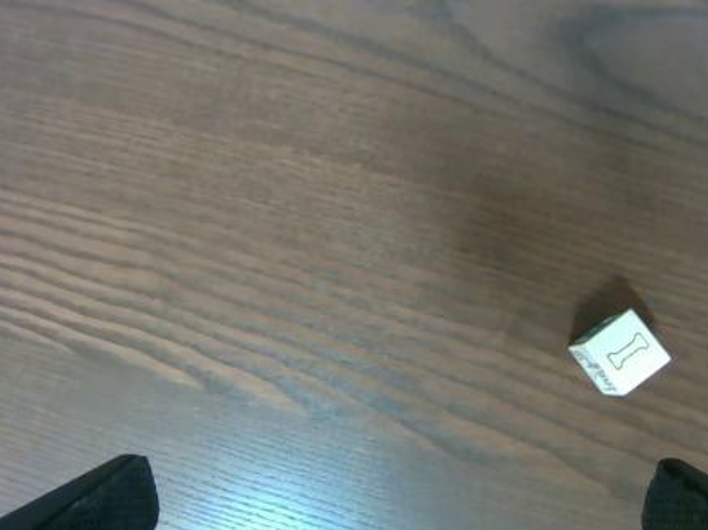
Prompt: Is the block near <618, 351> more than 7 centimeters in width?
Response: no

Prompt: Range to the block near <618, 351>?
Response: approximately 25.3 centimeters

